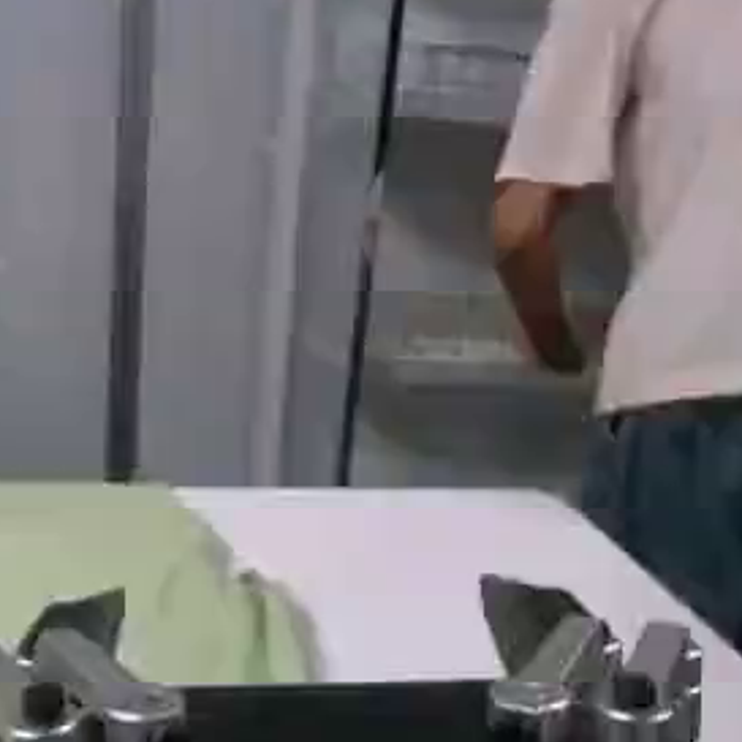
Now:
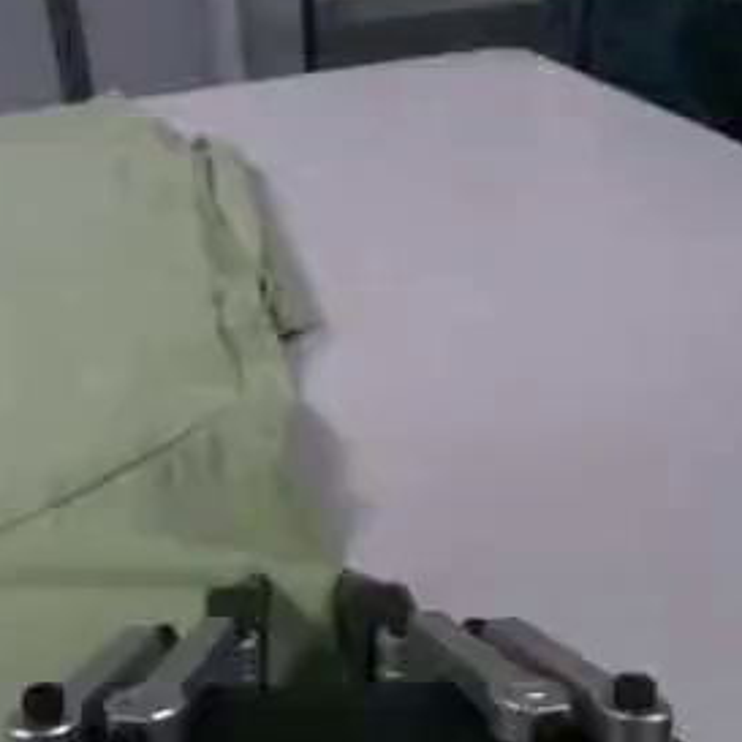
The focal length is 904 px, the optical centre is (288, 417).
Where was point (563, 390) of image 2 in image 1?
out of view
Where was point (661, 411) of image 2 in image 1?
out of view
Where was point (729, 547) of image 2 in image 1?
out of view
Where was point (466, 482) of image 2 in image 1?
out of view
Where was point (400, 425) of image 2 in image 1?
out of view
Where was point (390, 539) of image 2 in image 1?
out of view
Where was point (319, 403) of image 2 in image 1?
out of view
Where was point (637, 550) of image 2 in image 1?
out of view
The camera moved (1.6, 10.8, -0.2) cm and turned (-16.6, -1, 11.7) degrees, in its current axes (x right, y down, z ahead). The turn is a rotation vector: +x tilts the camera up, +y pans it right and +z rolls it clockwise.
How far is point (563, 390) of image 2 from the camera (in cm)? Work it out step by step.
Match in image 1: out of view, so can't triangulate
Estimated depth ~ 31.4 cm
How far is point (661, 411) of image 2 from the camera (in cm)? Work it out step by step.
Match in image 1: out of view, so can't triangulate
Estimated depth ~ 30.0 cm
